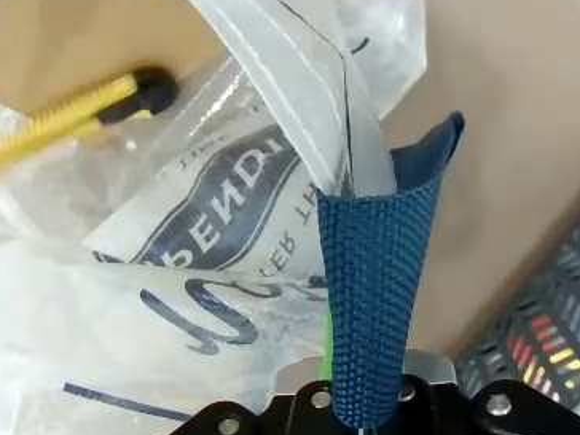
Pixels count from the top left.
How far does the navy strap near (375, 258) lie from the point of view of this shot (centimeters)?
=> Roughly 9.0 cm from the viewpoint.
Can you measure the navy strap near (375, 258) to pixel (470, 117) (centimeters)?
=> I'd say 23.8 cm.
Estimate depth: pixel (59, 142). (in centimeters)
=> Maybe 29.8 cm.
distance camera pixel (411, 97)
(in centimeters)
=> It's about 30.2 cm away.
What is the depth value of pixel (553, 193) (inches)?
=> It's about 12.3 in away.
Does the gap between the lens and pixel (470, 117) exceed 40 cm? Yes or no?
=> no
